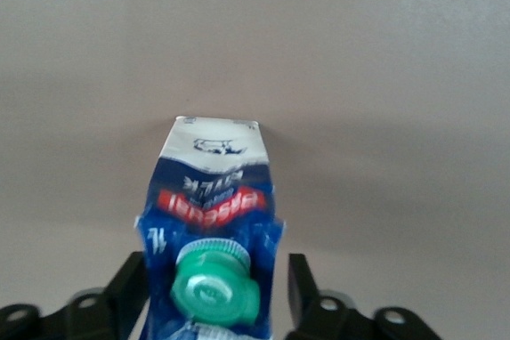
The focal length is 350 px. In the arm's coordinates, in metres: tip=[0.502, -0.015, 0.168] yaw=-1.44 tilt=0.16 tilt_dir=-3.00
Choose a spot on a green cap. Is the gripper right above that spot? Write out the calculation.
Green cap: pixel (214, 285)
Going straight down, the gripper lands at: (220, 270)
Offset right in the picture ≈ 0.000 m
Offset up in the picture ≈ 0.014 m (measured in the arm's xy plane; from this camera angle, the point appears below the landing spot)
Picture right, in the arm's axes = (cos(yaw), sin(yaw)) = (cos(-1.44), sin(-1.44)) = (0.130, -0.991)
Picture up, in the arm's axes = (-sin(yaw), cos(yaw)) = (0.991, 0.130)
Move = offset right × picture right + offset up × picture up = 0.000 × (0.130, -0.991) + 0.014 × (0.991, 0.130) = (0.014, 0.002) m
Goal = tip + move = (0.502, -0.015) + (0.014, 0.002) = (0.516, -0.013) m
Distance to move = √(0.014² + 0.002²) = 0.014 m
Lined up (within 0.02 m)? 0.014 < 0.02, so yes
